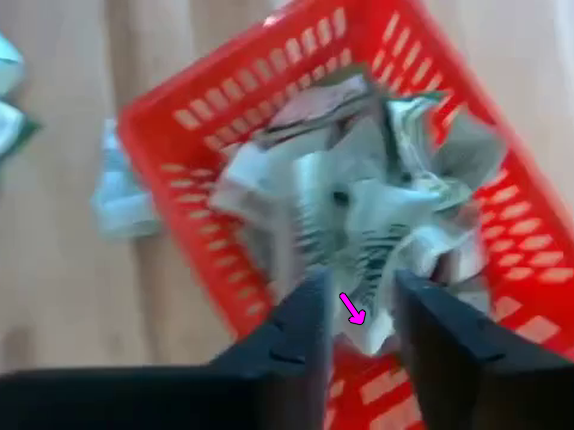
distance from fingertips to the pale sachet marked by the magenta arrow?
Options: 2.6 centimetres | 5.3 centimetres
2.6 centimetres
